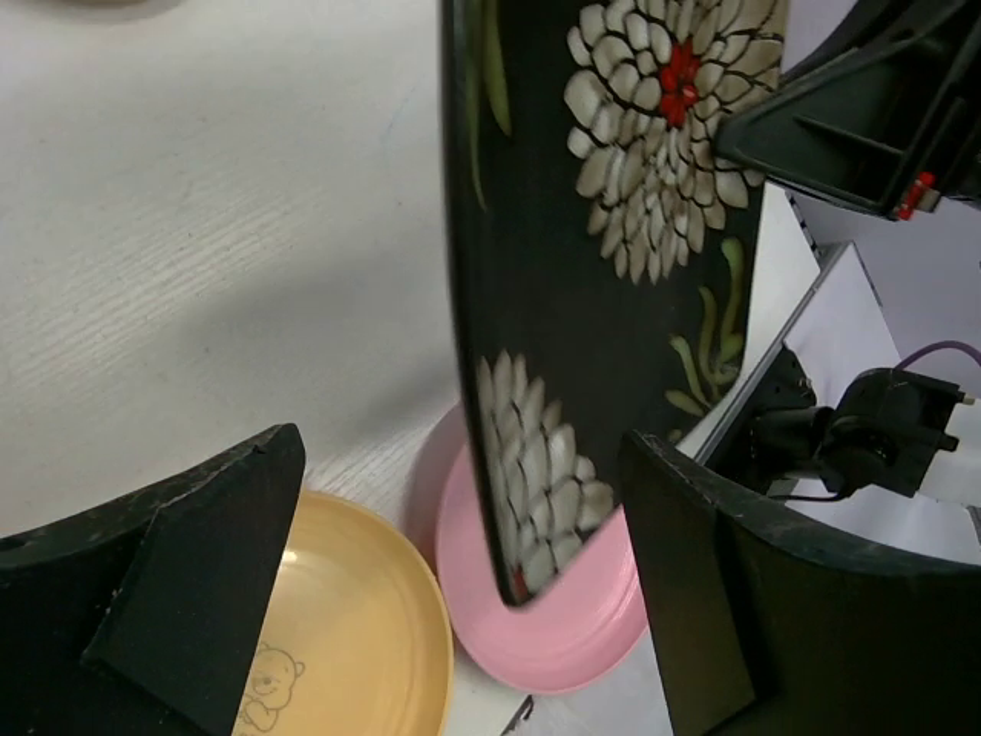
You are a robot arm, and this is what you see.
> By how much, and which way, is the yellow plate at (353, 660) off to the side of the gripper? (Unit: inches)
Left by 2.5 inches
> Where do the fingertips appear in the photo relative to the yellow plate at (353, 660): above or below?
Above
